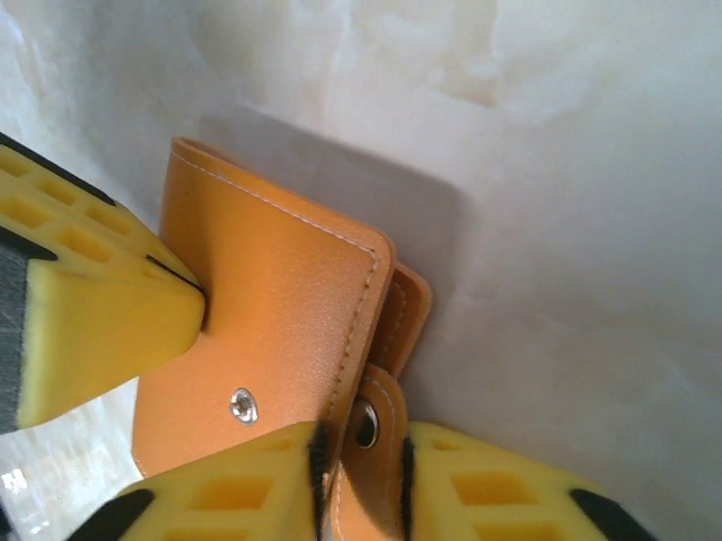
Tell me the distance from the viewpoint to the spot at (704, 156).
Approximately 0.062 metres.
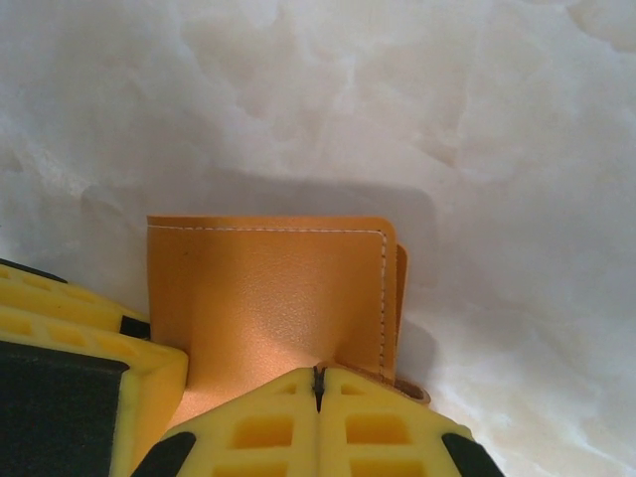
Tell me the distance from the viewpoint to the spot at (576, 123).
Approximately 0.097 metres.
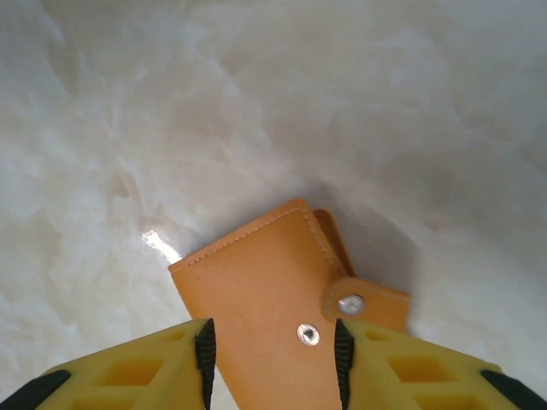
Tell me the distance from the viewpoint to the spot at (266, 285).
Approximately 0.141 metres.
